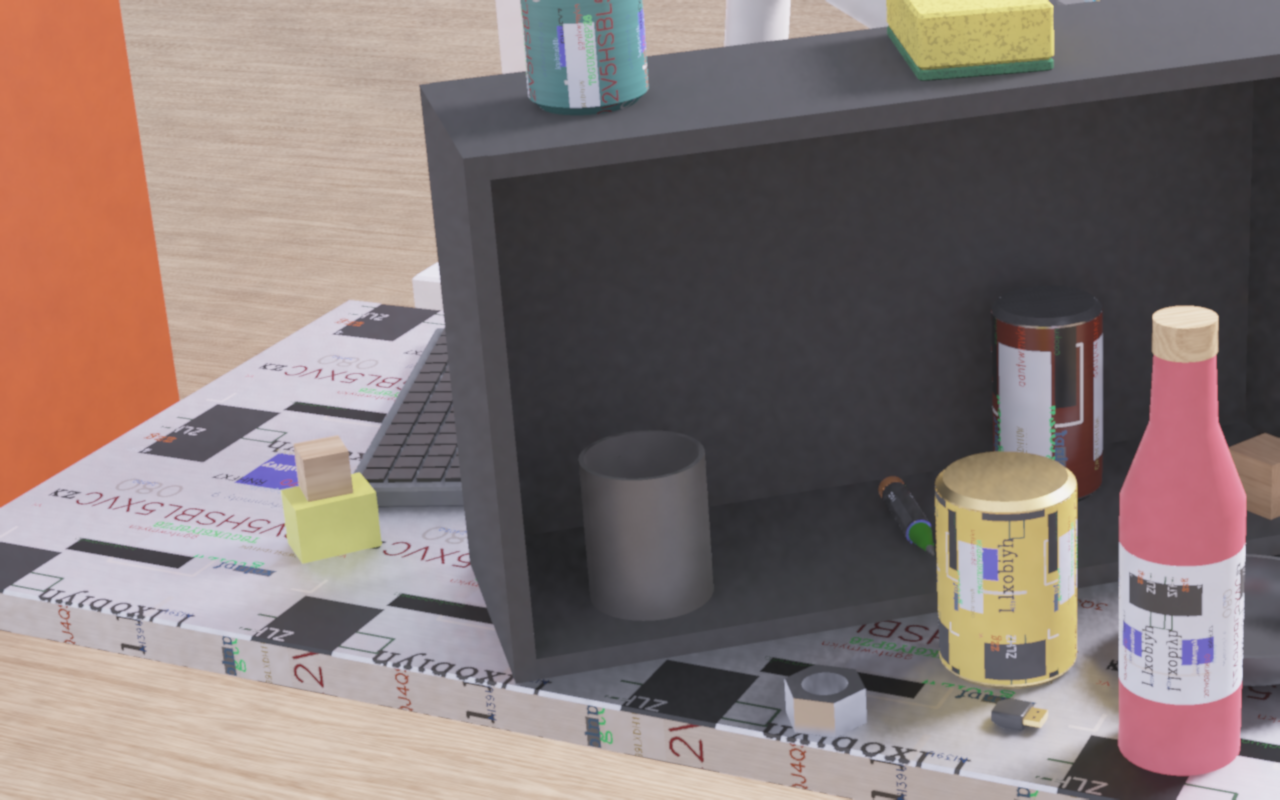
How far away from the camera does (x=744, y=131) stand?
1.251m

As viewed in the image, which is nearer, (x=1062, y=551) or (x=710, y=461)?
(x=1062, y=551)

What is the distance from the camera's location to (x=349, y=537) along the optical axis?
1504 millimetres

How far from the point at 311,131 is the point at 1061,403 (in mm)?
3548

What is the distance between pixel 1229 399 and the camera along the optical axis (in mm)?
1561

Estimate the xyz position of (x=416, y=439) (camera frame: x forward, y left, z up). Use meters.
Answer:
(1.628, 0.151, -0.027)

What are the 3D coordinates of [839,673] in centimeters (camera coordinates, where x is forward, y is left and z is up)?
(127.7, -10.5, -14.5)

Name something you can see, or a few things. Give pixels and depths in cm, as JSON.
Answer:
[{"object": "bottle", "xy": [1181, 565], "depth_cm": 115.5}, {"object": "block", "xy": [331, 522], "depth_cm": 149.6}]

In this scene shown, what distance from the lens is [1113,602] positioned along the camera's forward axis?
4.509ft

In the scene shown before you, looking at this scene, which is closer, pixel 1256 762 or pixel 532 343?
pixel 1256 762

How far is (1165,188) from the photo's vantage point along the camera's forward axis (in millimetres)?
1497

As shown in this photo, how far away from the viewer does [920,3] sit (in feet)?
4.304

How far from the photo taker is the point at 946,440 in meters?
1.525

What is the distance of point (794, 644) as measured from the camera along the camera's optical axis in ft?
4.443

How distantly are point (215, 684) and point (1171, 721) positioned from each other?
5.448ft

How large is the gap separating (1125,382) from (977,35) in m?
0.333

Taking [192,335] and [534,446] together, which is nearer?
[534,446]

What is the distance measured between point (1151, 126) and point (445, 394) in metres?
0.528
